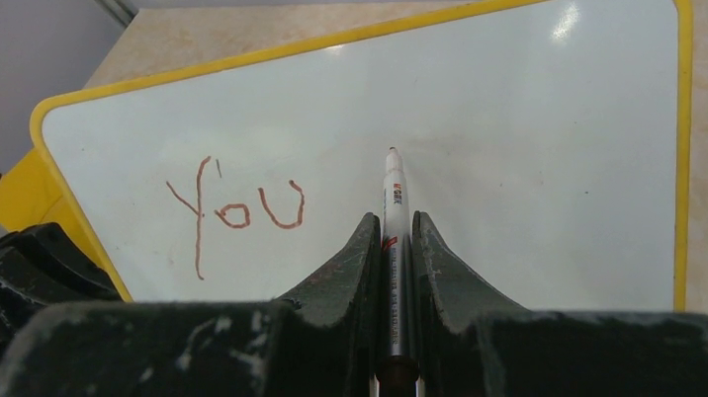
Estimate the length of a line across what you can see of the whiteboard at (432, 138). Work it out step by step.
Physical size ≈ 35.7 cm
Endpoints: (36, 134), (686, 141)
Size in the image = √((686 − 36)² + (141 − 134)²) = 650 px
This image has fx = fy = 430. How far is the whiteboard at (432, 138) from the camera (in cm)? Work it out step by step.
Depth = focal length × physical size ÷ size in the image = 430 × 35.7 ÷ 650 = 23.6 cm
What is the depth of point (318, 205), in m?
0.243
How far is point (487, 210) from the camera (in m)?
0.243
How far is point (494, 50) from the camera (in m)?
0.208
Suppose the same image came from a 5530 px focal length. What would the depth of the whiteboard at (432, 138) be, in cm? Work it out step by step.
Depth = focal length × physical size ÷ size in the image = 5530 × 35.7 ÷ 650 = 303.7 cm
